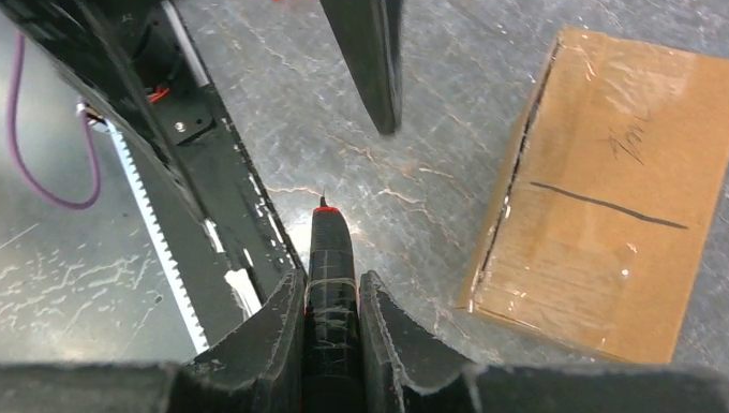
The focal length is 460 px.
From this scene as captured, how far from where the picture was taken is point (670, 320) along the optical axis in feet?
0.869

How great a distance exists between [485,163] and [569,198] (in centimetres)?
17.5

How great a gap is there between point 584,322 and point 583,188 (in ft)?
0.262

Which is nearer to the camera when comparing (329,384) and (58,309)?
(329,384)

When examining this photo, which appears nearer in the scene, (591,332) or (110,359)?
(591,332)

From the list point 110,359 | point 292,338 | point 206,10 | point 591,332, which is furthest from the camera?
point 206,10

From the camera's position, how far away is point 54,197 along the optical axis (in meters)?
0.505

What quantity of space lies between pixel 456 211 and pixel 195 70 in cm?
32.9

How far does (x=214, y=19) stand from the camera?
533mm

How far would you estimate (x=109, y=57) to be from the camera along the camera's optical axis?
121mm

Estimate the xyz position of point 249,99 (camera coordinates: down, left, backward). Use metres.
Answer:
(-0.117, 0.127, -0.506)

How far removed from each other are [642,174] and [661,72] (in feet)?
0.216

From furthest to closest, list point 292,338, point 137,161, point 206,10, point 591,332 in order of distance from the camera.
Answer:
point 206,10 → point 137,161 → point 591,332 → point 292,338

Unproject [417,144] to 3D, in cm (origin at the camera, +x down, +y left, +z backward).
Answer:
(-6.2, -5.2, -47.1)

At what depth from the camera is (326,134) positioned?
0.486m

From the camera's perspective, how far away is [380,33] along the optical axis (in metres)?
0.156

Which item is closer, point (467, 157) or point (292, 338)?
point (292, 338)

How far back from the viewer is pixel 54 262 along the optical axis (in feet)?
1.609

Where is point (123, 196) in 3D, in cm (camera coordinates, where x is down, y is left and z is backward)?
(-1.1, 26.6, -49.8)

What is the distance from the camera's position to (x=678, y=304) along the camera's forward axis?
26.6 centimetres

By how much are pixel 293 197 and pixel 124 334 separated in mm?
226

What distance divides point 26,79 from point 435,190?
511 millimetres

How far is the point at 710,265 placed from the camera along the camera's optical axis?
0.415 m
